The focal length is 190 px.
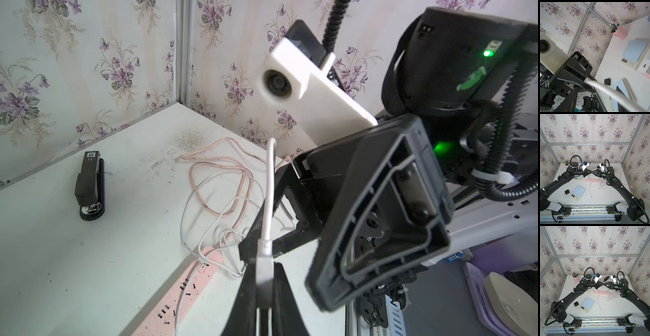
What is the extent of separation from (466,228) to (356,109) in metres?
0.365

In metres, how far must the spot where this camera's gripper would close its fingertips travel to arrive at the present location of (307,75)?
0.106

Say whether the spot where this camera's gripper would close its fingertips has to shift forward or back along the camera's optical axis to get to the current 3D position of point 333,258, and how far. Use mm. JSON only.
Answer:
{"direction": "back", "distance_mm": 20}

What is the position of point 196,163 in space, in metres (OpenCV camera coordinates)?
(-0.198, -0.004, 0.533)

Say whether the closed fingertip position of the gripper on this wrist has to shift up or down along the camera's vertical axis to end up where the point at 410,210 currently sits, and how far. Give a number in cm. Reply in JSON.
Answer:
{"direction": "up", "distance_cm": 2.9}

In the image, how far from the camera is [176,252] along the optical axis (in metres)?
0.375

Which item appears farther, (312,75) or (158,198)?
(158,198)

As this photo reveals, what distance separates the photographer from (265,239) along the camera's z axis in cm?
9.5

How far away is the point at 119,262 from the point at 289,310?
39.9 cm

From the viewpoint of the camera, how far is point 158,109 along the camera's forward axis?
68.7cm

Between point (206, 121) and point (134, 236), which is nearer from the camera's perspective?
point (134, 236)

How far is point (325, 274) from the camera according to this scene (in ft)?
0.239

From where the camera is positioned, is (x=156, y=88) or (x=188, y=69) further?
(x=188, y=69)

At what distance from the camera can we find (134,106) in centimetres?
59.4

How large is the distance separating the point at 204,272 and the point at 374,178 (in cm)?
35.1

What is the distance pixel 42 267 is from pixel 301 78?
466 mm

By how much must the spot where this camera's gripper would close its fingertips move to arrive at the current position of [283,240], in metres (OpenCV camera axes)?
(0.013, 0.003, 0.050)

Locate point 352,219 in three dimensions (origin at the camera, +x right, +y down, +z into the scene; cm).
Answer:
(3.8, 2.2, 8.2)

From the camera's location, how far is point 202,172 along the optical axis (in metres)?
0.529

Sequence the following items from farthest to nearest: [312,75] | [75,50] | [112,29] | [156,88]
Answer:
1. [156,88]
2. [112,29]
3. [75,50]
4. [312,75]

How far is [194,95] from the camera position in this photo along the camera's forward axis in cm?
76.1

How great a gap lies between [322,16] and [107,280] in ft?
2.372

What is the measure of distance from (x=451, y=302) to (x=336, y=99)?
70.6 centimetres

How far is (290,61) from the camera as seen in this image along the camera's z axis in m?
0.111

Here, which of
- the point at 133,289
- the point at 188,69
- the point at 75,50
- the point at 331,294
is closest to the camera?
the point at 331,294

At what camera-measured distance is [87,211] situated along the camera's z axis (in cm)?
36.3

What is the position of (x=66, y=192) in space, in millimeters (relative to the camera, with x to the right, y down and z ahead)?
(-406, 52, 383)
